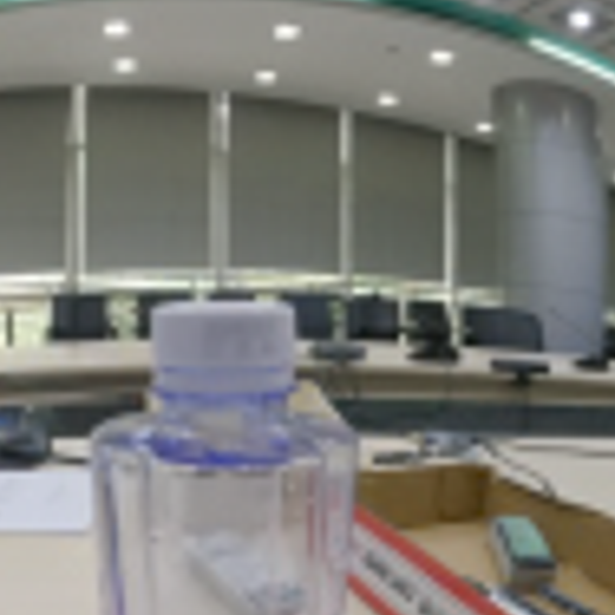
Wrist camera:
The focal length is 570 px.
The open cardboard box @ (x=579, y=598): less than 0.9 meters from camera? Yep
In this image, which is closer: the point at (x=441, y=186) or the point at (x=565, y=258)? point at (x=565, y=258)
